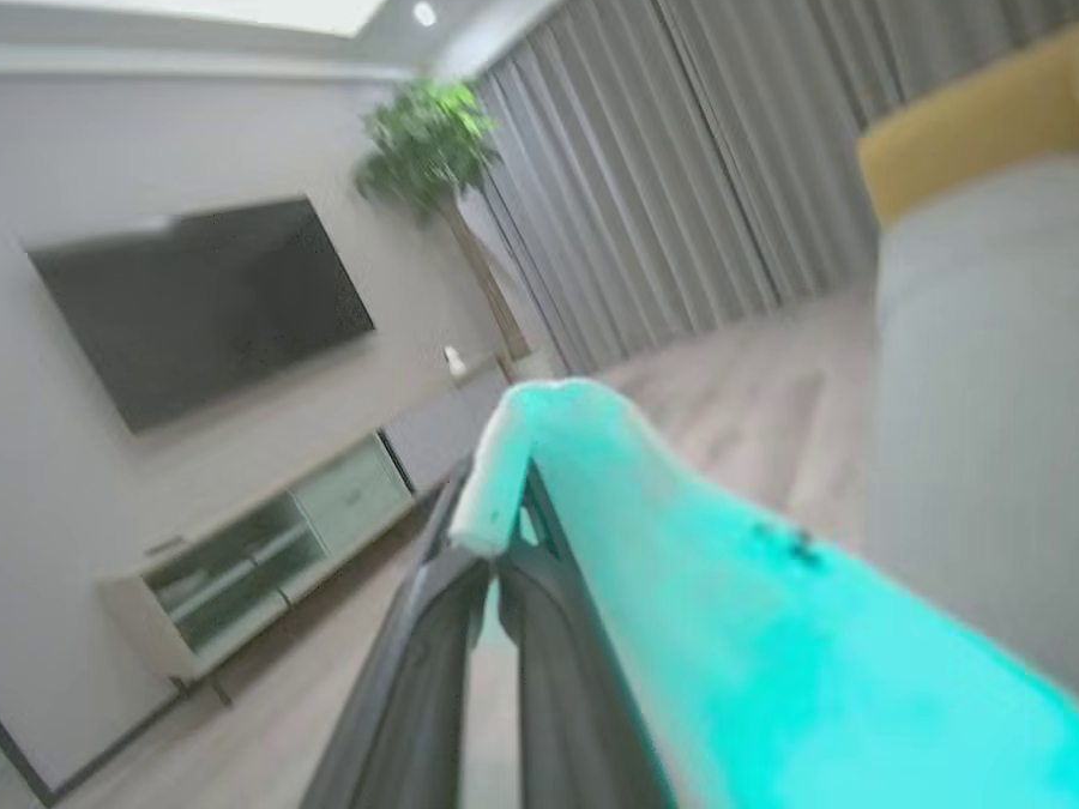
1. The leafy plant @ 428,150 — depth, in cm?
The depth is 301.1 cm.
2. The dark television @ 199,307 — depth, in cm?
The depth is 223.1 cm.
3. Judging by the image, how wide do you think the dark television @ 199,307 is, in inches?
Around 27.4 in, I'd say.
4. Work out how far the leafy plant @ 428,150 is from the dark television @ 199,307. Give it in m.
Close to 1.465 m.
